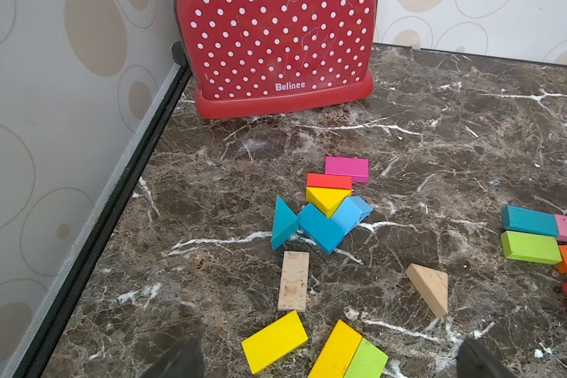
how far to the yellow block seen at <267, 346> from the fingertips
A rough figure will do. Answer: 22 cm
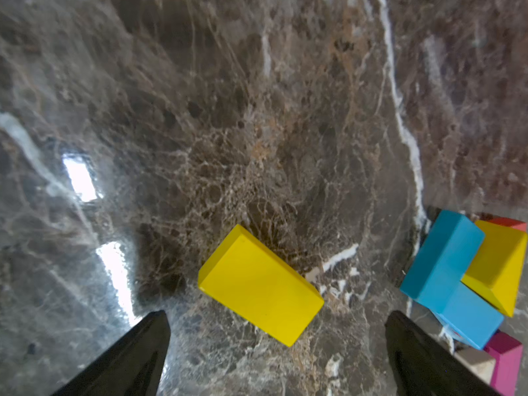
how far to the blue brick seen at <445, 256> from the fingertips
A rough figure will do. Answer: 12 cm
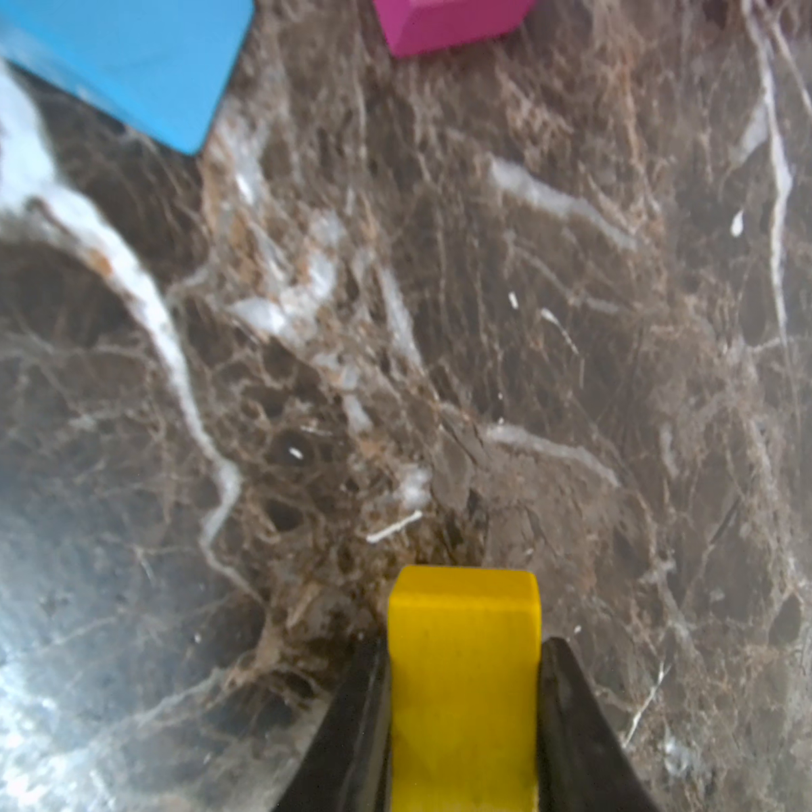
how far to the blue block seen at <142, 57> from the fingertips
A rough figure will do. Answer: 11 cm
